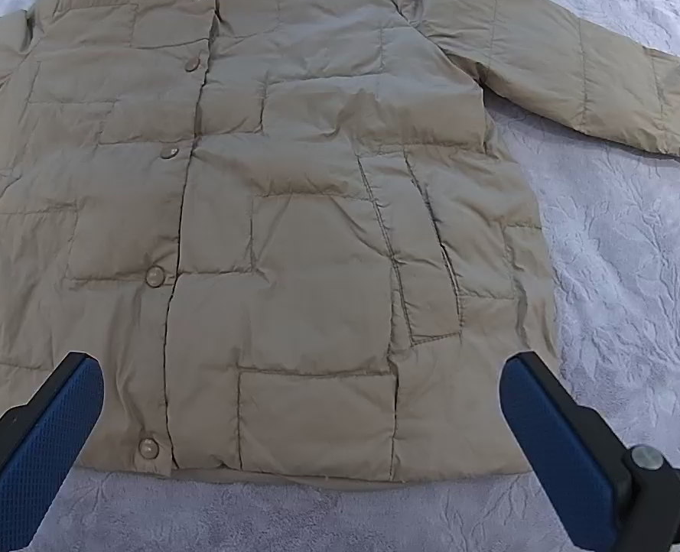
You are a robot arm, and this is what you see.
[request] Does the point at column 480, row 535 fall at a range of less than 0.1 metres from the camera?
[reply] nope
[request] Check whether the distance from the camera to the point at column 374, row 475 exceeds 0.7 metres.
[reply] nope
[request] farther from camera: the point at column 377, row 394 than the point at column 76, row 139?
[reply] nope
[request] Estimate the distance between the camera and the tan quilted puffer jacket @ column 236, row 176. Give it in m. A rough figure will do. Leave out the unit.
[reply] 0.34
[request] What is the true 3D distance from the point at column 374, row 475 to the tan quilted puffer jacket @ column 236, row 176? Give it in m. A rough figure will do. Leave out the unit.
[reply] 0.23
